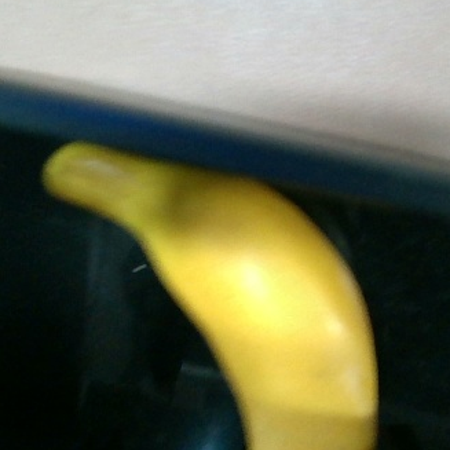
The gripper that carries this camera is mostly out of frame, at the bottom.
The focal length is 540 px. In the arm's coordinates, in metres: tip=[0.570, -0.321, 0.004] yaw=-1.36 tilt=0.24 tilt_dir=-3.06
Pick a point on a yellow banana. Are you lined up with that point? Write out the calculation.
Yellow banana: pixel (249, 269)
Going straight down, the gripper lands at: (255, 445)
Offset right in the picture ≈ 0.003 m
Offset up in the picture ≈ 0.067 m
Picture right, in the arm's axes = (cos(yaw), sin(yaw)) = (cos(-1.36), sin(-1.36)) = (0.209, -0.978)
Picture up, in the arm's axes = (-sin(yaw), cos(yaw)) = (0.978, 0.209)
Move = offset right * picture right + offset up * picture up = 0.003 * (0.209, -0.978) + 0.067 * (0.978, 0.209) = (0.066, 0.011) m
Target = tip + move = (0.570, -0.321) + (0.066, 0.011) = (0.636, -0.310) m
Distance to move = sqrt(0.066^2 + 0.011^2) = 0.067 m
Lined up (within 0.02 m)? 0.067 >= 0.02, so no
